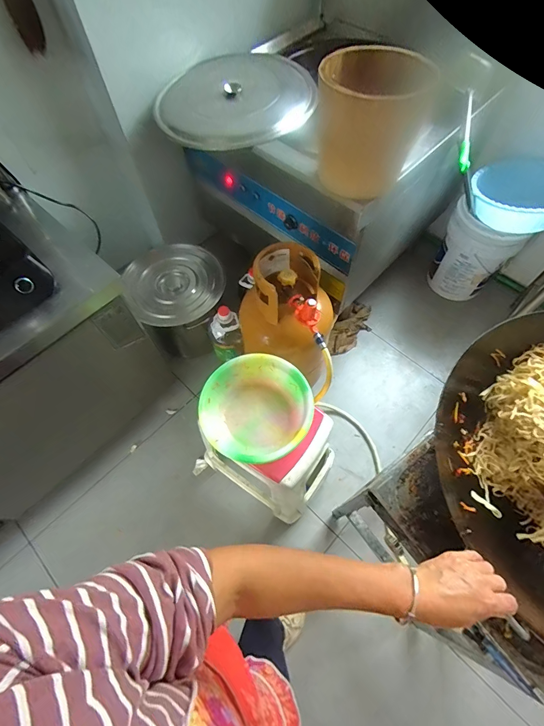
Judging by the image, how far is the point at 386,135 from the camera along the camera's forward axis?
34.57 inches

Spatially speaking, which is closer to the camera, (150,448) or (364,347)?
(150,448)

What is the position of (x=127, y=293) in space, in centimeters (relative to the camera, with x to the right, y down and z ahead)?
(-58.8, -28.2, 142.2)

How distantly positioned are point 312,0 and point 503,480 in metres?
1.95

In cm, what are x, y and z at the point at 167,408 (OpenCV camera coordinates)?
(-44.8, 19.4, 150.5)

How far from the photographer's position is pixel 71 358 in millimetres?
926

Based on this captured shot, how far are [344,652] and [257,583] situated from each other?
1133 millimetres

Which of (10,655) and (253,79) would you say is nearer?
(10,655)

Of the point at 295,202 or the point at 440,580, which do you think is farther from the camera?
the point at 295,202

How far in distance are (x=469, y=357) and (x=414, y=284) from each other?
4.306 feet

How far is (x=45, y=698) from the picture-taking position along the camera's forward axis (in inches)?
7.52

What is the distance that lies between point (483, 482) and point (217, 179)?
1364mm

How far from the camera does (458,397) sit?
69.1 cm

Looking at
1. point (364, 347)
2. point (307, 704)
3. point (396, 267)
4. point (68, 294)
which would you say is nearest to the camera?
point (68, 294)

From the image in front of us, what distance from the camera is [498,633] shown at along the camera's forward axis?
0.63 metres

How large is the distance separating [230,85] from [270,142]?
11.22 inches

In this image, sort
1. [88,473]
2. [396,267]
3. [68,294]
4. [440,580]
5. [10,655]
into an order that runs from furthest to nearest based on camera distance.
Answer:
[396,267], [88,473], [68,294], [440,580], [10,655]

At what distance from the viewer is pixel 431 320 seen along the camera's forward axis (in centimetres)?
174.1

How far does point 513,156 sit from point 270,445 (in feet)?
4.88

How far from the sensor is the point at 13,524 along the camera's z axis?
1.15m

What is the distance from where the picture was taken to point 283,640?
1131 mm

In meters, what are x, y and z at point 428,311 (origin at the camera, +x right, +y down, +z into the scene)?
(0.791, -0.262, 1.766)

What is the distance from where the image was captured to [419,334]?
5.587ft
